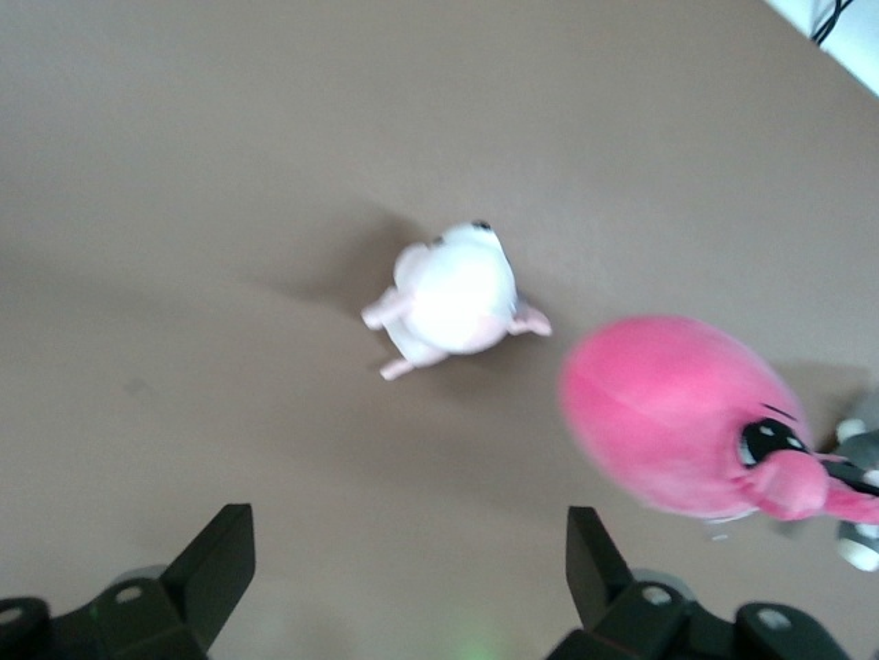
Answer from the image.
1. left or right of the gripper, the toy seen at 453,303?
right
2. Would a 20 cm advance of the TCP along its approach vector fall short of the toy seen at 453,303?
Yes.
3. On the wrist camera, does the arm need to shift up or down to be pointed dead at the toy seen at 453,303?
up
